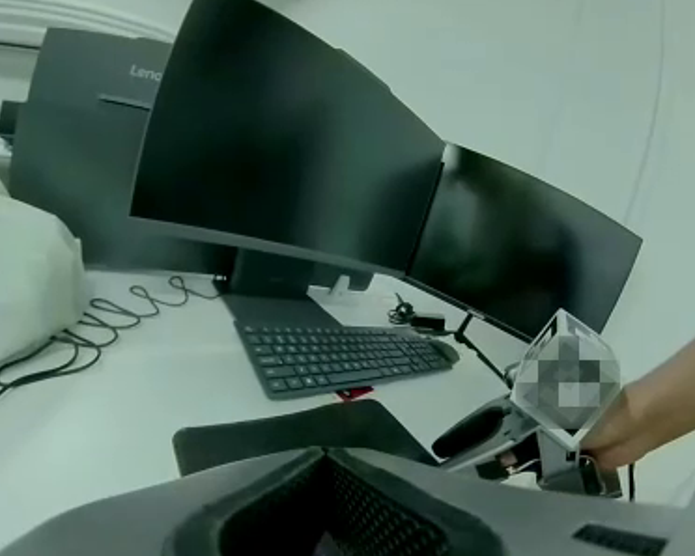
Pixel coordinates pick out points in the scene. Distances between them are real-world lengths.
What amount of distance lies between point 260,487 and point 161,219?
0.33m

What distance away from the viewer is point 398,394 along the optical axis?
15.45 inches

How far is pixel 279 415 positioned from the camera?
265 millimetres

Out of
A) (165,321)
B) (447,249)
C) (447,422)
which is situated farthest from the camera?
(447,249)

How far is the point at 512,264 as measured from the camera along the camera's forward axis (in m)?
0.62

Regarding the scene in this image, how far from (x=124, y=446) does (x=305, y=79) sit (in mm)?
464

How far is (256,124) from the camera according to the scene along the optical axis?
0.33 m

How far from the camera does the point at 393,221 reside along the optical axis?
22.17 inches

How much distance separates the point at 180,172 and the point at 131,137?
0.538 feet

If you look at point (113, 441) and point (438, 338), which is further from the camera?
point (438, 338)

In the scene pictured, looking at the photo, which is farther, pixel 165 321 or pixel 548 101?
pixel 548 101

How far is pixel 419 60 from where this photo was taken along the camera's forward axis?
109.7cm

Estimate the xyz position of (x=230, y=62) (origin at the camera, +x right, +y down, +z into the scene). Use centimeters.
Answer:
(-13.3, -26.3, 28.2)

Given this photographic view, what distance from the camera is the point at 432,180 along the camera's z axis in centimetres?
60.6

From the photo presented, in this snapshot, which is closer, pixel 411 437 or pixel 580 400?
pixel 580 400

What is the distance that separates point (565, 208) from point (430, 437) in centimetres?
60.7

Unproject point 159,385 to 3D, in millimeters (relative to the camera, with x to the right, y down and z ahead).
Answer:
(-186, 104, 231)

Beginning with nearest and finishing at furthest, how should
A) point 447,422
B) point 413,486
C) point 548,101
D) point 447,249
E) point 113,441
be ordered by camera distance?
point 413,486
point 113,441
point 447,422
point 447,249
point 548,101

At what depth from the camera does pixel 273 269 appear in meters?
0.51

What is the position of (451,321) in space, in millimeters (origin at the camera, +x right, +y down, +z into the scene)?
(311, 127, 814)

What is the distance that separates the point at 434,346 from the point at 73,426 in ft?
2.00

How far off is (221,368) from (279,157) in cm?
28.5

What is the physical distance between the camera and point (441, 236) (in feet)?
2.25
